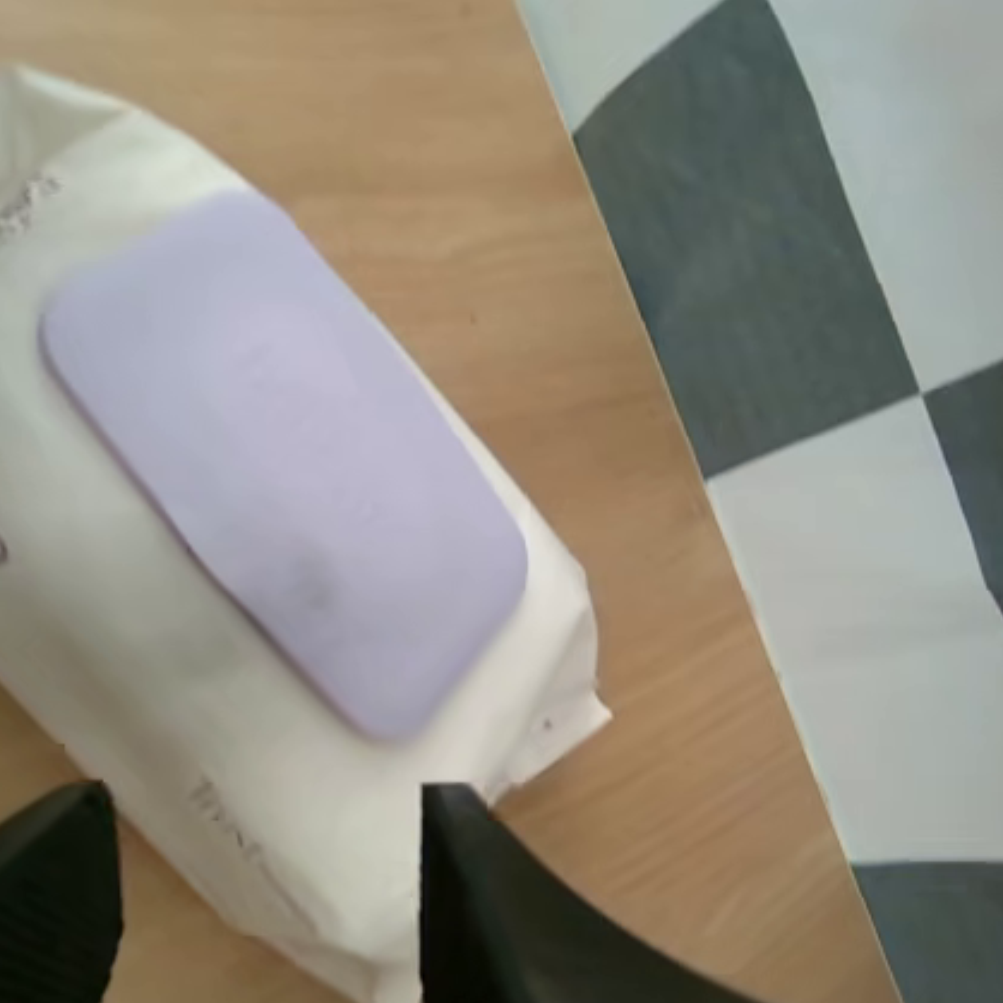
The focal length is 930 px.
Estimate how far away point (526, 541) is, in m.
0.224
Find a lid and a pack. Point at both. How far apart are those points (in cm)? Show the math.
Lid: pixel (289, 457), depth ≈ 19.1 cm
Pack: pixel (157, 721), depth ≈ 18.1 cm
Offset in the image plane ≈ 5.8 cm
Depth offset = 19.1 − 18.1 = 1.0 cm
Distance = √(offset in the image plane² + depth offset²) = √(5.8² + 1.0²) = 5.9 cm
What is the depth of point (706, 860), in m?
0.318
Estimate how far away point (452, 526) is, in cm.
21.0
